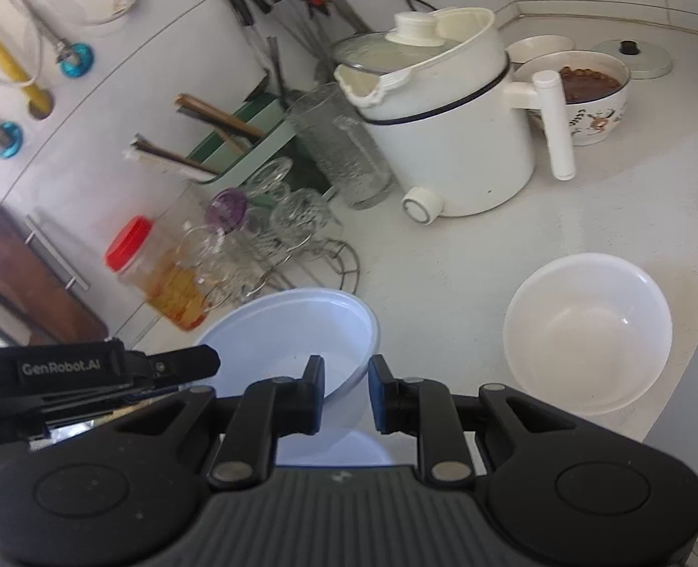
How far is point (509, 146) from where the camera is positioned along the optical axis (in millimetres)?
314

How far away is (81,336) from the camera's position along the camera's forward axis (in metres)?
0.451

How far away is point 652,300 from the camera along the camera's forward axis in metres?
0.183

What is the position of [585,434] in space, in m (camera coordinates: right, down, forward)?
(0.048, 0.031, 0.060)

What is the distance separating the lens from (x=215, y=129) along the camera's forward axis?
1.509ft

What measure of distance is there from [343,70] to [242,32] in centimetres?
25.2

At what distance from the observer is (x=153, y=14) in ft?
1.216

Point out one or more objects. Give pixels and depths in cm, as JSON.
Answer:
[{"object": "white bowl", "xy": [588, 331], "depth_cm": 23.7}]

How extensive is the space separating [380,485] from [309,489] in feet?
0.037

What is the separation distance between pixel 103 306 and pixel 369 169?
48.0 cm

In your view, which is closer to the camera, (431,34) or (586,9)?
(431,34)

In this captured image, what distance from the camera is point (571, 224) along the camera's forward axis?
0.987 feet

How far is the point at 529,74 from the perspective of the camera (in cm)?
37.3

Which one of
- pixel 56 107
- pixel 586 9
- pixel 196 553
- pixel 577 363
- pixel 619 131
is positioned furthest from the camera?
pixel 586 9

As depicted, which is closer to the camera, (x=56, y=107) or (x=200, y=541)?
(x=200, y=541)

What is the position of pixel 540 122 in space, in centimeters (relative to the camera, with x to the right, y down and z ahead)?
(21.1, -17.6, 34.1)

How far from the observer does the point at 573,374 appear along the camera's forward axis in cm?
22.7

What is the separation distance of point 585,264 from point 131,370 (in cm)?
27.9
